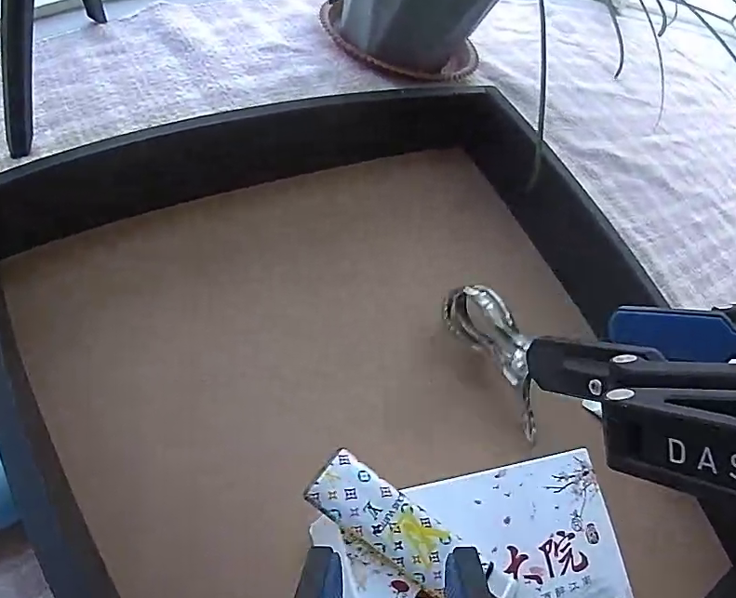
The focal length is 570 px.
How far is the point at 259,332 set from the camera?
25.7cm

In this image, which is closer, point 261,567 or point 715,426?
point 715,426

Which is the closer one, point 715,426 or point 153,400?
point 715,426

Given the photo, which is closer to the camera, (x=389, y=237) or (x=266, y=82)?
(x=389, y=237)

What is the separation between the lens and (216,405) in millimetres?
232

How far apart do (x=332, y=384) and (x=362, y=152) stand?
0.150 metres

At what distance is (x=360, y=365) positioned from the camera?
0.263 meters

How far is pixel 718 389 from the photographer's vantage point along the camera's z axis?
0.380 ft

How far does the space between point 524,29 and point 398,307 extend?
16.54 inches

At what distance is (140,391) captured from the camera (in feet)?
0.738

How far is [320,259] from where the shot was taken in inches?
11.42

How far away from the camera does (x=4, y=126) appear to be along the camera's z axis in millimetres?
284

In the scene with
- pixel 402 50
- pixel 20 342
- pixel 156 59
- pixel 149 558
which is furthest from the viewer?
pixel 402 50

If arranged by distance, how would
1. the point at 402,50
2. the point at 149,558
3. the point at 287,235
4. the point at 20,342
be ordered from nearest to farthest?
1. the point at 149,558
2. the point at 20,342
3. the point at 287,235
4. the point at 402,50

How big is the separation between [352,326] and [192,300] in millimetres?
76

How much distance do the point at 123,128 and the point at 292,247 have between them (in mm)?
131

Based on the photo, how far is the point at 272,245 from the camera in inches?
11.23

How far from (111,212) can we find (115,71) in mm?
137

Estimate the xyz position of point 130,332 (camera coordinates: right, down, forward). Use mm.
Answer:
(-104, 12, 238)

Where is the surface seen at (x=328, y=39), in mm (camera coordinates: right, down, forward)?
(-31, -203, 413)

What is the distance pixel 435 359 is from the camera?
0.912 feet

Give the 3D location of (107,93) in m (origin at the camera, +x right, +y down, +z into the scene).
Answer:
(-0.161, -0.135, 0.319)

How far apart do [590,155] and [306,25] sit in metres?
0.249
